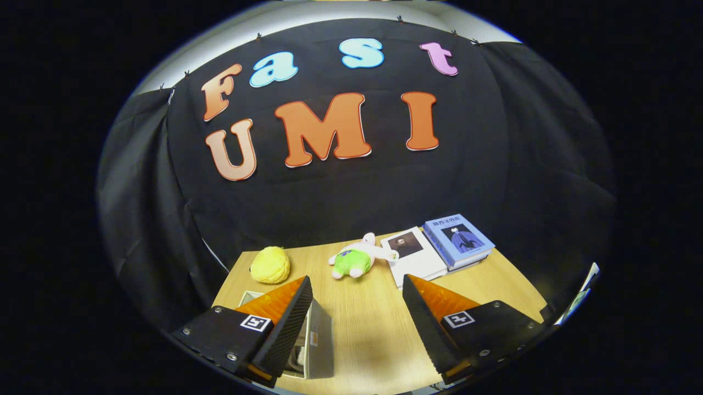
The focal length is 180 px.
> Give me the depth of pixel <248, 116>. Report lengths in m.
From where the picture was taken, pixel <248, 116> is about 0.580 m away.
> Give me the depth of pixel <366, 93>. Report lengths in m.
From where the picture was taken, pixel <366, 93> is about 0.583 m away.
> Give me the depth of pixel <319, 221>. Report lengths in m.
From where the picture was taken, pixel <319, 221> is about 0.817 m away.
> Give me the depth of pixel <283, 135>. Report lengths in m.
From where the picture was taken, pixel <283, 135> is about 0.636 m away.
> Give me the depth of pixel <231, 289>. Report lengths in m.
From where the picture was taken, pixel <231, 289> is about 0.512 m away.
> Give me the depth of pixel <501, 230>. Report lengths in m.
From where the picture was taken, pixel <501, 230> is about 0.836 m away.
